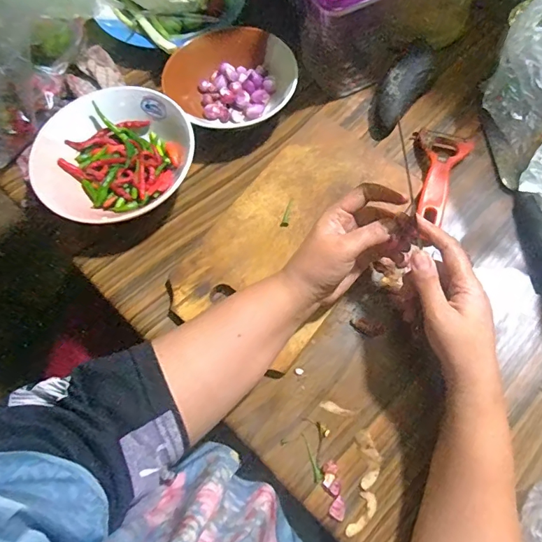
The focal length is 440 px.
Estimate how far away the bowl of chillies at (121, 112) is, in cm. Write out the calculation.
Edges: (29, 155), (193, 155)
True size ≈ 18.2 cm
Size in pixels = 193 − 29 = 164 px
Depth = focal length × true size / size in pixels = 440 × 18.2 / 164 = 48.8 cm
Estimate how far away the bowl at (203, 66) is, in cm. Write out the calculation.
Edges: (161, 77), (298, 77)
True size ≈ 16.8 cm
Size in pixels = 298 − 161 = 137 px
Depth = focal length × true size / size in pixels = 440 × 16.8 / 137 = 54.0 cm
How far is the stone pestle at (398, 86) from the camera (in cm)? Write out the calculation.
Edges: (434, 51), (368, 130)
True size ≈ 12.7 cm
Size in pixels = √((434 − 368)² + (130 − 51)²) = 103 px
Depth = focal length × true size / size in pixels = 440 × 12.7 / 103 = 54.3 cm
